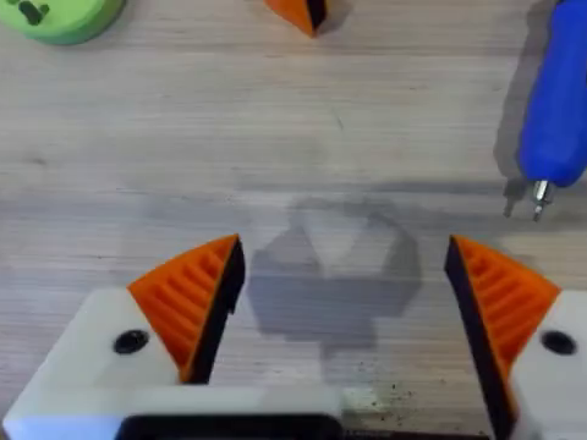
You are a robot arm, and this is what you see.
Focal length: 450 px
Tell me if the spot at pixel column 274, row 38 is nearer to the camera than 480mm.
Yes.
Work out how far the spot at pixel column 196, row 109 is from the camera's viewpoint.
304mm.
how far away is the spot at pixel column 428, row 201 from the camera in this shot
286mm.
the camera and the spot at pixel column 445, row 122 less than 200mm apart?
No.
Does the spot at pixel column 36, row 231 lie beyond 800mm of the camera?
No.
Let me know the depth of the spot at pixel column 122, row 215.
314mm.
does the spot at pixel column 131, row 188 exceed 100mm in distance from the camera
Yes.
